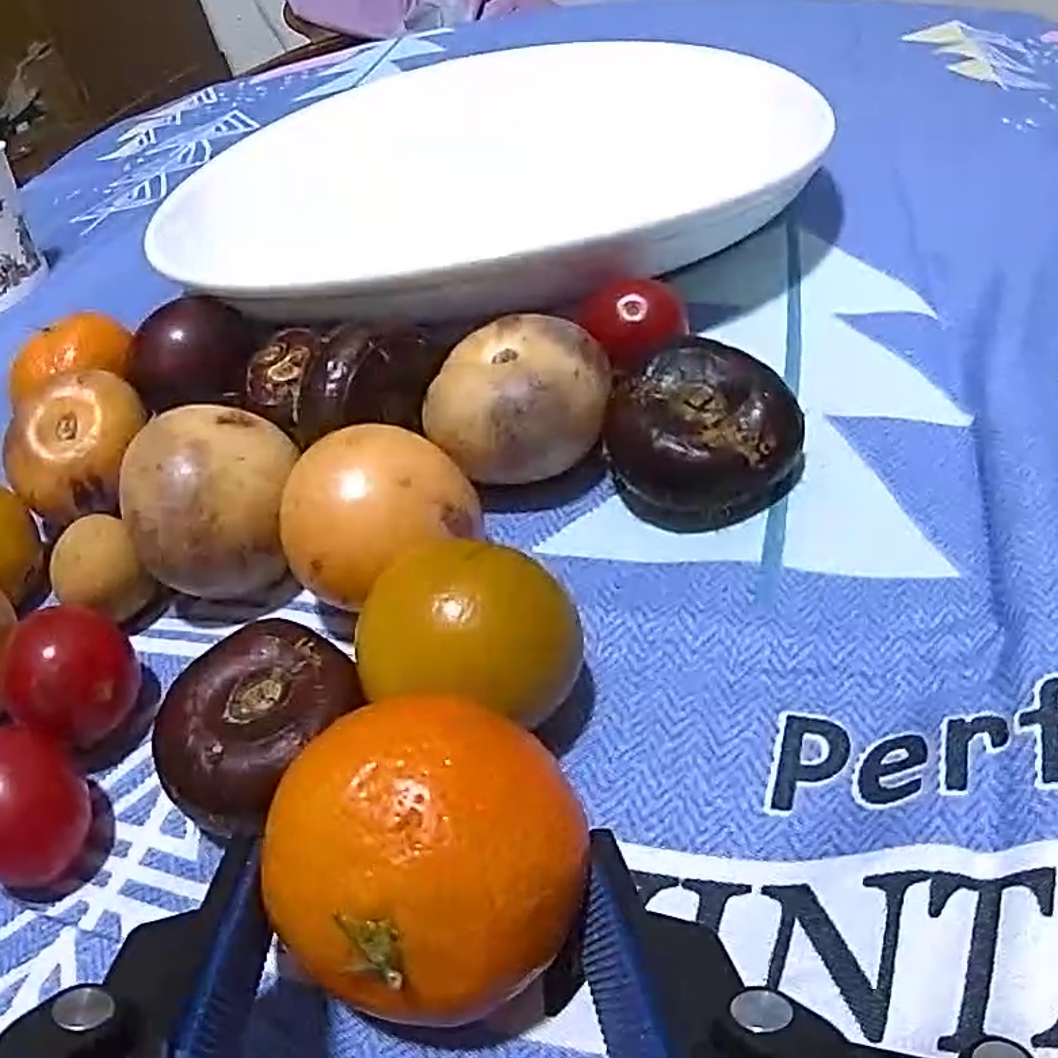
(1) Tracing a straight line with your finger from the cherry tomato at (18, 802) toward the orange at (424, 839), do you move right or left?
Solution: Right.
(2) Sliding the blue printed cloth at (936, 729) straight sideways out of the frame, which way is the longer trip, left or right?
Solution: Left.
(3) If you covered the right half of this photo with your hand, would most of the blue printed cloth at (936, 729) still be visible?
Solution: No.
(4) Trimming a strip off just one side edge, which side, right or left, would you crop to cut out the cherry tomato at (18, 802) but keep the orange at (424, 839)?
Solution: Left.
